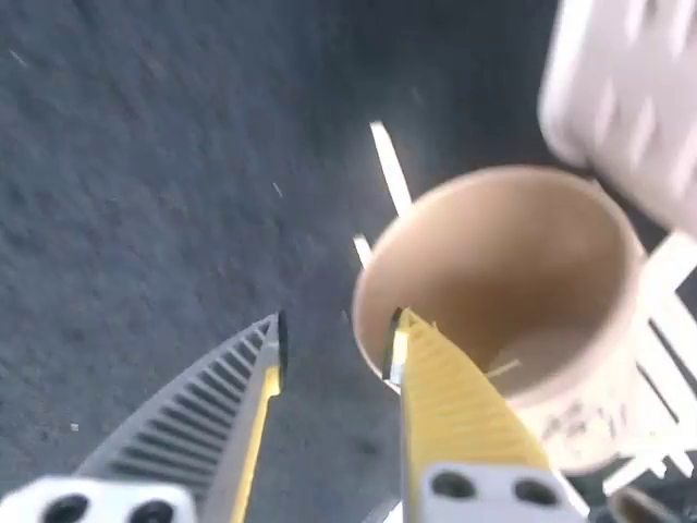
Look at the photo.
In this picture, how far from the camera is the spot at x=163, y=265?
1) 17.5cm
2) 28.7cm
1
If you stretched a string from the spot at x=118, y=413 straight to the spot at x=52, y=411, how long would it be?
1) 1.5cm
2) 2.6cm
2
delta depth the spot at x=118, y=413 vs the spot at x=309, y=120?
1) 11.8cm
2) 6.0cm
2
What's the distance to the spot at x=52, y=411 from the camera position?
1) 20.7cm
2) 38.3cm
1
